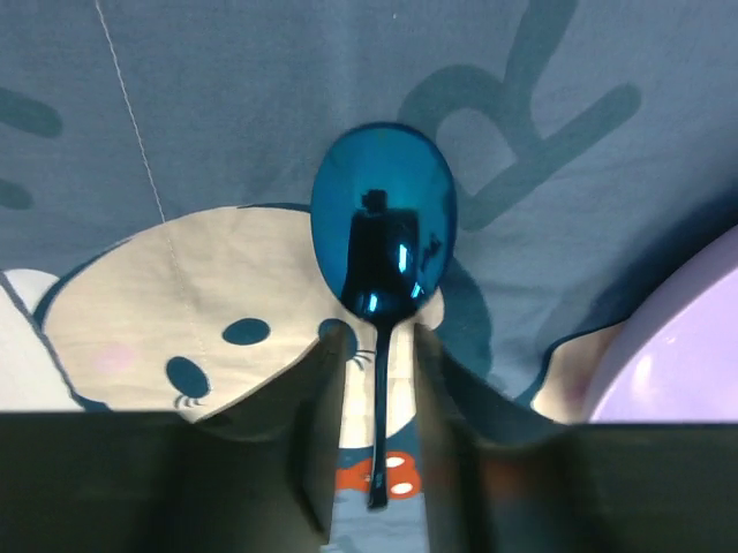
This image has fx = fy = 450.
I want to know the distance between the gripper fingertips and the shiny blue spoon. In centimetres, please.
=> 5.1
